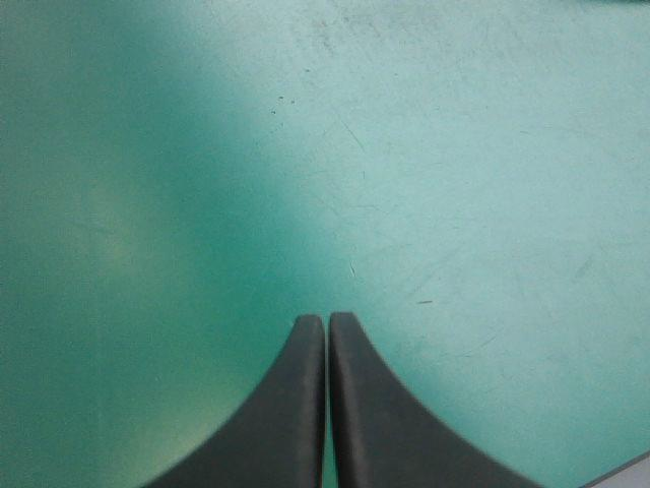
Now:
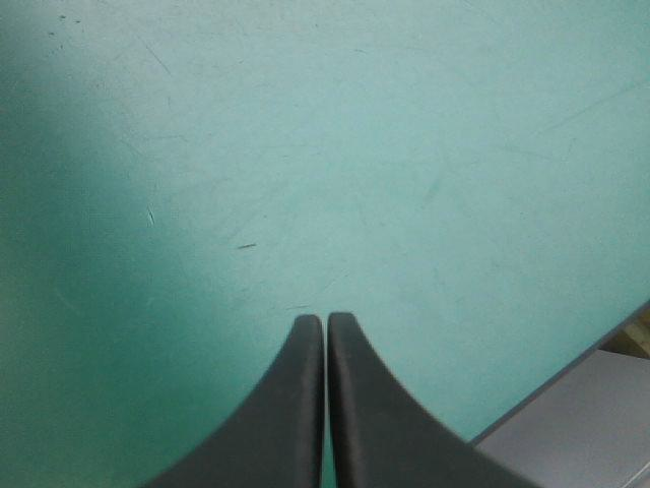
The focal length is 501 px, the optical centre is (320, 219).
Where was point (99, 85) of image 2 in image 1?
[310, 159]
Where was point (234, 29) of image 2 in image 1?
[415, 110]
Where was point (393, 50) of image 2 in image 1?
[556, 133]
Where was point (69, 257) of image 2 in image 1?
[296, 298]
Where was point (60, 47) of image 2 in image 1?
[280, 124]
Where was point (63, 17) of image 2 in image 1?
[281, 98]
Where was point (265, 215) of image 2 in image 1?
[439, 277]
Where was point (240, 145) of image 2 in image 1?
[419, 216]
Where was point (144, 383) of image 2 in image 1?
hidden
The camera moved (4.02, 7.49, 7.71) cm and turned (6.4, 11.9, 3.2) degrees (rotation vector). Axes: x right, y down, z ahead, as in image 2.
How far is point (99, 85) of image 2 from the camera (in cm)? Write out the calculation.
Same point in image 1: (310, 159)
Lens distortion: small
With the camera's turn undone = (310, 159) rotated by (-6.4, -11.9, -3.2) degrees = (202, 218)
Disparity in y = 218 − 85 = 133 px
Pixels from centre = 218 − 219 = -1 px
Depth = (focal length × move down − pixels from centre × move ahead) ÷ disparity = (501 × 7.49 − (-1) × 7.71) ÷ 133 = (3752.49 − (-7.71)) ÷ 133 = 3760.2 ÷ 133 = 28.3 cm
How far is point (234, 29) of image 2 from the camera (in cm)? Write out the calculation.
Same point in image 1: (415, 110)
Lens distortion: small
With the camera's turn undone = (415, 110) rotated by (-6.4, -11.9, -3.2) degrees = (305, 167)
Disparity in y = 167 − 29 = 138 px
Pixels from centre = 167 − 219 = -52 px
Depth = (focal length × move down − pixels from centre × move ahead) ÷ disparity = (501 × 7.49 − (-52) × 7.71) ÷ 138 = (3752.49 − (-400.92)) ÷ 138 = 4153.41 ÷ 138 = 30.1 cm
